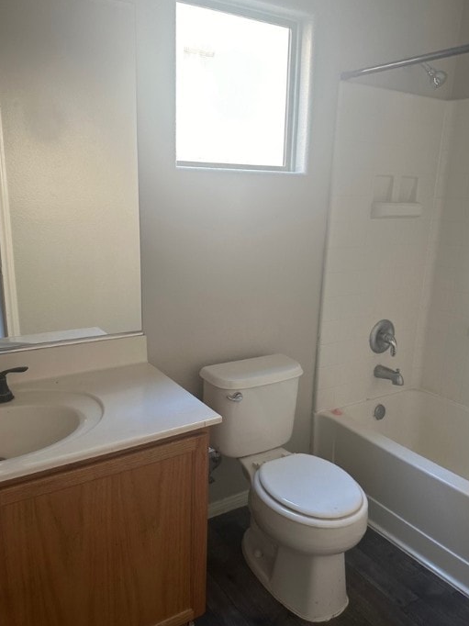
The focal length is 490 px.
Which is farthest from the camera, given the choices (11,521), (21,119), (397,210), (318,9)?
(397,210)

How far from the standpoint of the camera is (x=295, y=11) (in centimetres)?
188

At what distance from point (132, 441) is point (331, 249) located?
1343 millimetres

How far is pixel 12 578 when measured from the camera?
1.19 m

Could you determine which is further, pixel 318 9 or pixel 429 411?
pixel 429 411

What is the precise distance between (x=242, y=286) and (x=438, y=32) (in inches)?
60.1

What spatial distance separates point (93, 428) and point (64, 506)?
20 centimetres

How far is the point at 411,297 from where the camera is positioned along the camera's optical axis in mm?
2591

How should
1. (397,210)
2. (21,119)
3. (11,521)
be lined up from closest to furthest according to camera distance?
(11,521), (21,119), (397,210)

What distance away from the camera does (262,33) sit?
1.98 metres

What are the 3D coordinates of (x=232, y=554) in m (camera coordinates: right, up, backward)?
(-0.01, -1.00, -2.01)

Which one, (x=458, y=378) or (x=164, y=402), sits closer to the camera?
(x=164, y=402)

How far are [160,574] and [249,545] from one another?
24.9 inches

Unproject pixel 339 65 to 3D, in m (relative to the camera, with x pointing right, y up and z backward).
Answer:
(0.43, 1.02, -2.03)

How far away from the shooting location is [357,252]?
2.30 m

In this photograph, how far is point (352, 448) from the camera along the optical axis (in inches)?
88.2

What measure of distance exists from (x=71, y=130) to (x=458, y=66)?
6.26ft

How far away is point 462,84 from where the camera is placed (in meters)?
2.38

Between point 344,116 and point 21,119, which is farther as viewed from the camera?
point 344,116

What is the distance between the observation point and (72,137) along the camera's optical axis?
1.55 m

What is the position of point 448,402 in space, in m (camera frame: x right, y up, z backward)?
(1.12, -0.47, -2.57)

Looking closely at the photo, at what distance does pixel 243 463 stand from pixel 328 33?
1754mm

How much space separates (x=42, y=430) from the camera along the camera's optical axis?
57.6 inches
